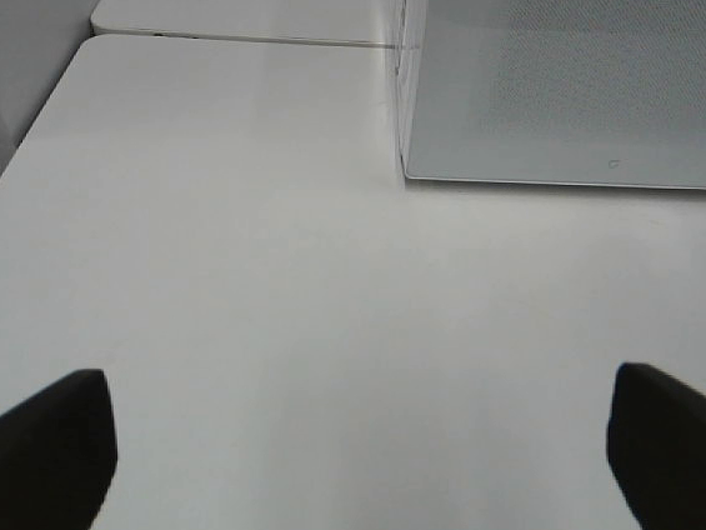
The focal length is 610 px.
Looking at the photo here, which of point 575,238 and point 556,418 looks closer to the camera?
point 556,418

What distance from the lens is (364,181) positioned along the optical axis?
544 mm

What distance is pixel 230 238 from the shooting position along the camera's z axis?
0.494 metres

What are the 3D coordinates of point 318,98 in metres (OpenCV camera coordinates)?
(-0.036, -0.171, 0.628)

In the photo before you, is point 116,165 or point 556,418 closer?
point 556,418

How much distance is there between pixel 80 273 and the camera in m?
0.465

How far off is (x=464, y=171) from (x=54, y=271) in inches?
13.03

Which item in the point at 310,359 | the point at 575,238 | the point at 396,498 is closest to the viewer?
the point at 396,498

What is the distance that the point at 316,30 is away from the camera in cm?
71.6

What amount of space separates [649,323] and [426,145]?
0.214 meters

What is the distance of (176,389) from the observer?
0.403 metres

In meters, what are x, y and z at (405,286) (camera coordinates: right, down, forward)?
(0.040, 0.017, 0.466)

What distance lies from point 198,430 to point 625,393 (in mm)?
316

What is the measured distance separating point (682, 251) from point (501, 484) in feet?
0.854

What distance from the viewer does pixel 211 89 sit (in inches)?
24.83

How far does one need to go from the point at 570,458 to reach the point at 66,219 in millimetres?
412

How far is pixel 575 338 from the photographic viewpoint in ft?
1.435

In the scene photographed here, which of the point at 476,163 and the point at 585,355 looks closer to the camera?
the point at 585,355

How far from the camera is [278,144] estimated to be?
0.575m

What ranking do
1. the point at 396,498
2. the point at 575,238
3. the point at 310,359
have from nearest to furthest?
1. the point at 396,498
2. the point at 310,359
3. the point at 575,238

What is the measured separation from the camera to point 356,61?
2.216ft

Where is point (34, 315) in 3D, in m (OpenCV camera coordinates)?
(-0.222, 0.035, 0.439)

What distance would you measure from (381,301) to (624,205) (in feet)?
0.786
